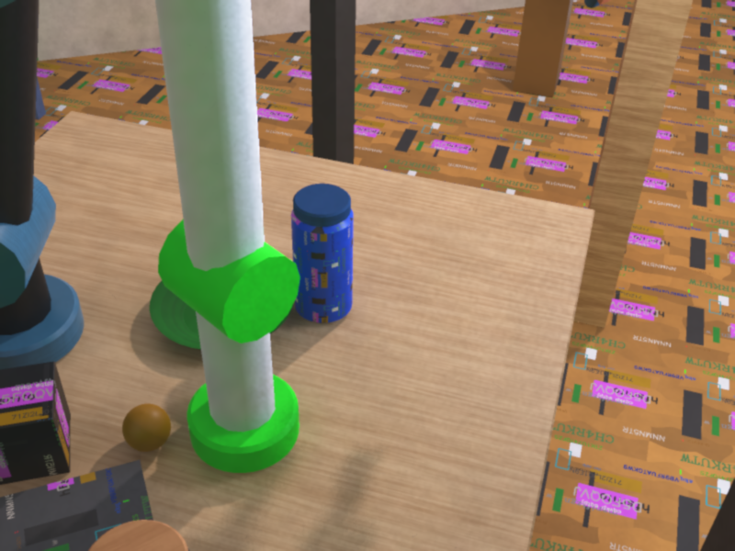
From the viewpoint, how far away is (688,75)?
10.249 feet

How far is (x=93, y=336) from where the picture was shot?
2.970ft

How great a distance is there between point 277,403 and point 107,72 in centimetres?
254.2

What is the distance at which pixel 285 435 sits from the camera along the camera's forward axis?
771 millimetres

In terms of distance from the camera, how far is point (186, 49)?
0.54 metres

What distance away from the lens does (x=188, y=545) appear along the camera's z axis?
720 millimetres

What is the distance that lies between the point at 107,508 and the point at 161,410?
9.6 centimetres

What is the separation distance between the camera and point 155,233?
1.04 m

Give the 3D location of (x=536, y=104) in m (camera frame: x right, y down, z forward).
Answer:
(0.567, -0.577, 2.941)

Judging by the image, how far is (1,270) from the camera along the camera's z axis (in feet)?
2.56

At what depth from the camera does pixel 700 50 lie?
10.765ft

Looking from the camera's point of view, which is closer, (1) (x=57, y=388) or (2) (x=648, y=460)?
(1) (x=57, y=388)

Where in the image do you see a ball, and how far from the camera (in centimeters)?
(146, 427), 76.6 centimeters

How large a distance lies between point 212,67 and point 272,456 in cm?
36.8

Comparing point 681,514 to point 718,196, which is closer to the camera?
point 681,514

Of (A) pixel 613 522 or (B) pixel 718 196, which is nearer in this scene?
(A) pixel 613 522

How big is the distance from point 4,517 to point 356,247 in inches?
18.94

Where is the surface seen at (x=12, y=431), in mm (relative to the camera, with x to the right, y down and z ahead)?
(-294, 129, 724)
